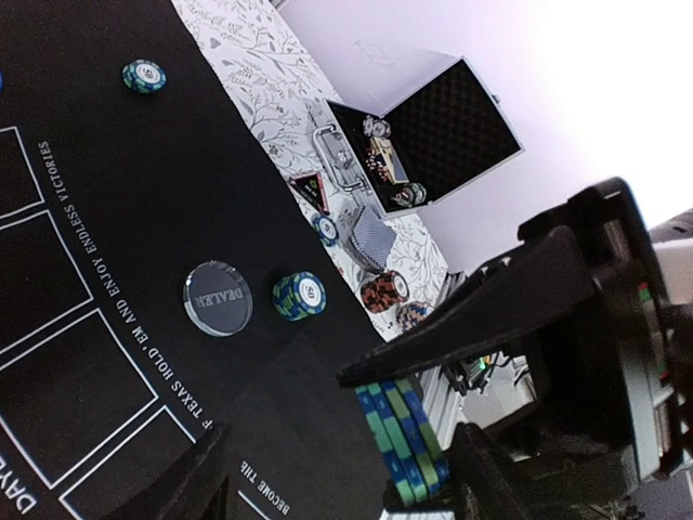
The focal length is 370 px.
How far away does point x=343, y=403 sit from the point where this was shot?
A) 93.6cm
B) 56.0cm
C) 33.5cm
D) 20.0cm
C
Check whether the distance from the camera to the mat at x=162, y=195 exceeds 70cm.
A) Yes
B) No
B
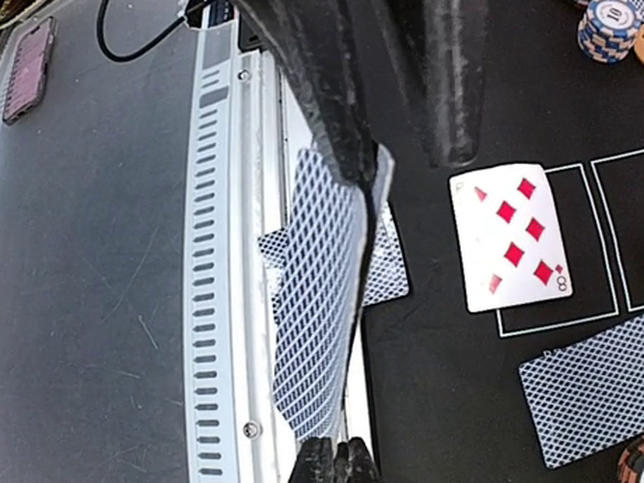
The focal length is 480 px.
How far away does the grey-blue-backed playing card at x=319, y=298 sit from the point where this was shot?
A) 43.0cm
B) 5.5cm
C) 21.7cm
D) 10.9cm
D
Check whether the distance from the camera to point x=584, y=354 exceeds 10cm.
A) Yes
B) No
A
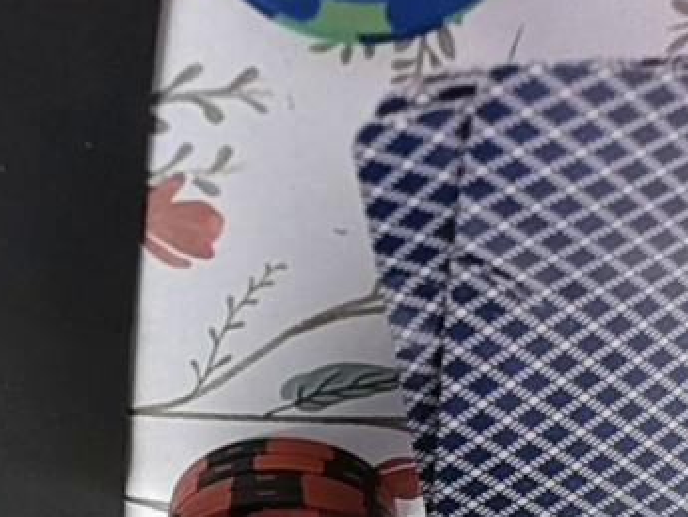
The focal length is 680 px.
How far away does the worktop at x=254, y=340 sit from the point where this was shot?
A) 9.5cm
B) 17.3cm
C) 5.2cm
A
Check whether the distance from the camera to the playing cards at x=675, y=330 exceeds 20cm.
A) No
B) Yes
A
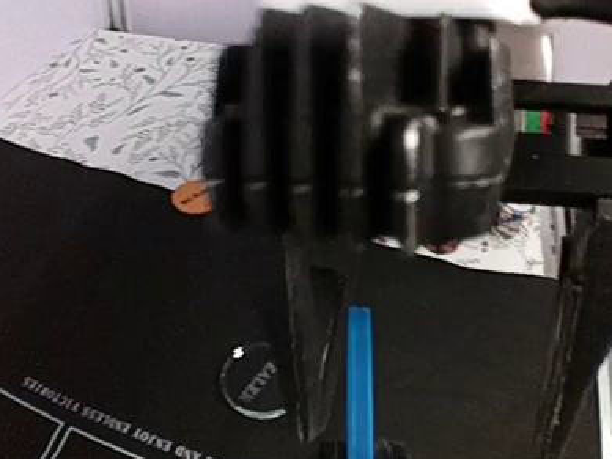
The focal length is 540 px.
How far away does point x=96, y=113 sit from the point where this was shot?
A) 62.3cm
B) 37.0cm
A
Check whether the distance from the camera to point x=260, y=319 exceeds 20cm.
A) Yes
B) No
A
